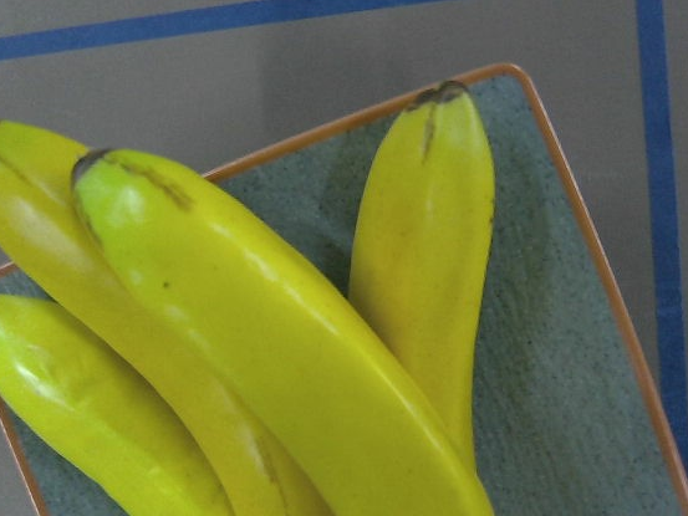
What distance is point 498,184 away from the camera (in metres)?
0.184

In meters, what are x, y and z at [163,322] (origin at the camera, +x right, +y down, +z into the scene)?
(-0.045, 0.016, 0.146)

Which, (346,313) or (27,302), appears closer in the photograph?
(346,313)

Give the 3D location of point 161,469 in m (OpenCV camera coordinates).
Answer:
(-0.056, 0.065, 0.178)

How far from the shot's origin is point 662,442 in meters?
0.178

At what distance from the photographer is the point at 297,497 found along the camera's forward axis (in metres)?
0.154

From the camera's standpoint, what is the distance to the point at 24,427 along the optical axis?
0.209 meters

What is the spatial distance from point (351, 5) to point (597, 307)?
0.156 meters

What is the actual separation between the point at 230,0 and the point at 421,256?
0.516 feet

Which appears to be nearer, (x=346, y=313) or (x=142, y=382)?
(x=346, y=313)

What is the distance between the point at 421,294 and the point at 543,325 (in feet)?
0.174

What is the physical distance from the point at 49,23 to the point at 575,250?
9.56 inches

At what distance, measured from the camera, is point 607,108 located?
227mm

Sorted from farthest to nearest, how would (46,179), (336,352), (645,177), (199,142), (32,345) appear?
(199,142)
(645,177)
(32,345)
(46,179)
(336,352)

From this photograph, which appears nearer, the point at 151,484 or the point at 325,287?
the point at 325,287

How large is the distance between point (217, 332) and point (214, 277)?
13mm

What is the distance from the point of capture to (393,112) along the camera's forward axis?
0.591ft

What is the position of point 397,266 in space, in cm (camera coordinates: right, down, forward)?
(1.5, 0.2, 16.1)

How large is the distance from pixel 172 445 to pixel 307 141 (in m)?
0.104

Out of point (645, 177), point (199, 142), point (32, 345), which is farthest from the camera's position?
point (199, 142)

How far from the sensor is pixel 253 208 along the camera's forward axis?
196 millimetres

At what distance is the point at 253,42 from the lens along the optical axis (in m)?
0.248

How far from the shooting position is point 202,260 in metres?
0.138
